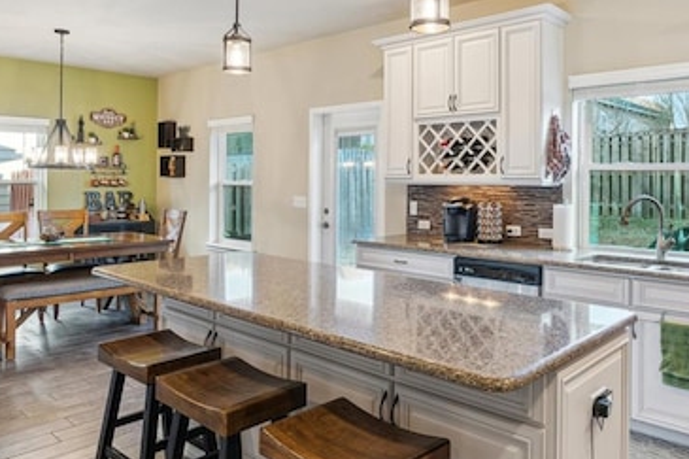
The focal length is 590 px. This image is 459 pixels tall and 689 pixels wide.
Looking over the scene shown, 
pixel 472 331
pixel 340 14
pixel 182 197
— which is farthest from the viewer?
pixel 182 197

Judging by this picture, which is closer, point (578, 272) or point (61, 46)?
point (578, 272)

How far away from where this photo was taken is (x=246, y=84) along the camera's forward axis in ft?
21.0

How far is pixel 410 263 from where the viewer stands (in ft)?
13.3

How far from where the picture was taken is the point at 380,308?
2084 mm

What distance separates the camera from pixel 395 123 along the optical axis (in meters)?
4.44

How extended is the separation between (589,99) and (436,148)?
1.10 metres

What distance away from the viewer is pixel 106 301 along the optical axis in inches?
249

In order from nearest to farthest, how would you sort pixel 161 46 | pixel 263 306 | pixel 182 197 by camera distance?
pixel 263 306
pixel 161 46
pixel 182 197

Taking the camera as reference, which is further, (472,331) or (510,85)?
(510,85)

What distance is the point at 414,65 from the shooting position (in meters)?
4.25

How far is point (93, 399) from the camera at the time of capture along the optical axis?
3.79 metres

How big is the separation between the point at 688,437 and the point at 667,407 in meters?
0.17

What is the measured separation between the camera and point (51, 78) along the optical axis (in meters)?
6.92

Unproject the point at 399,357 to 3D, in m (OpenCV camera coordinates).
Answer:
(0.15, 0.34, 1.55)

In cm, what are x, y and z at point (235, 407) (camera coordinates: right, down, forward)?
(-34, 56, 192)

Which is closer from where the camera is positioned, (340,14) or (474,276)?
(474,276)

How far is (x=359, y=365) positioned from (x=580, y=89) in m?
2.65

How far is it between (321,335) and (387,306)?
41 cm

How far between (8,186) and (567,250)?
238 inches

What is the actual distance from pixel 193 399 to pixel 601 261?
238cm

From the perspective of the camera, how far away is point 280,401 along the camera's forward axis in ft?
6.70

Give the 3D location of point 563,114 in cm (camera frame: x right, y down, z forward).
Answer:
(148, -77, 380)
